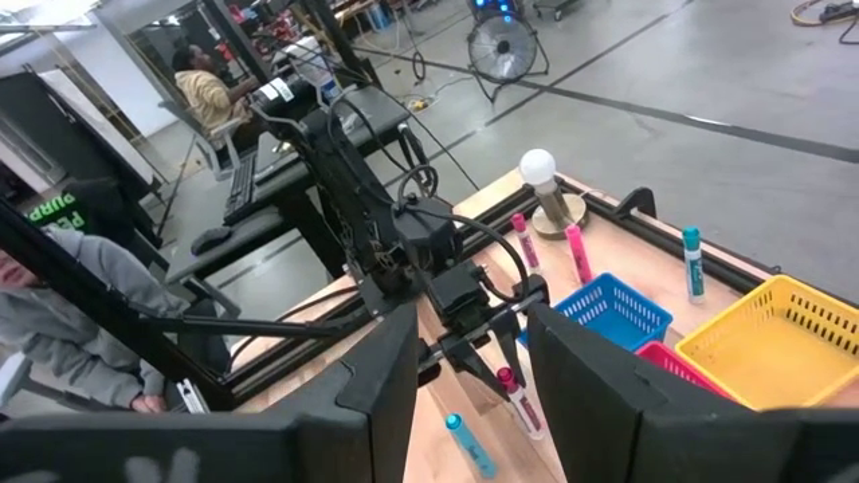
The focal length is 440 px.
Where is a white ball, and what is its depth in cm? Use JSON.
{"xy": [538, 160], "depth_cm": 68.8}
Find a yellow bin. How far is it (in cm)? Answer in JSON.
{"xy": [773, 349], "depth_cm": 47.3}
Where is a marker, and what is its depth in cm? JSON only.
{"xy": [454, 423], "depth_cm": 43.6}
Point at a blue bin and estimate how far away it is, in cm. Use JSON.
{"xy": [607, 306], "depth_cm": 59.4}
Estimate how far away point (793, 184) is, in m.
1.716
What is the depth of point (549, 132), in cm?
282.8
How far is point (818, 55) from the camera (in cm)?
227.6
